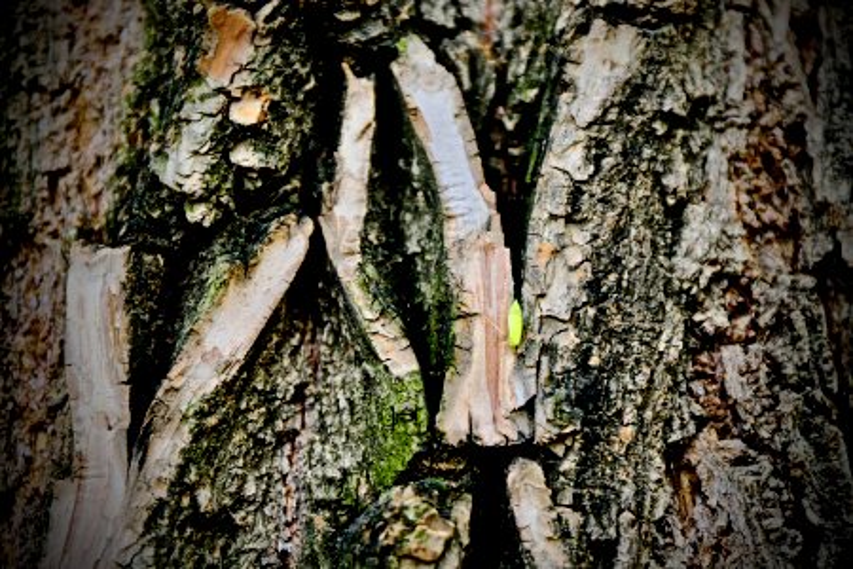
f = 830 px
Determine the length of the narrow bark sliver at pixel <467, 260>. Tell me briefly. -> About 145 millimeters.
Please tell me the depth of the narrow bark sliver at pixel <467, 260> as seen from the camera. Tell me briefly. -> About 291 millimeters from the camera.
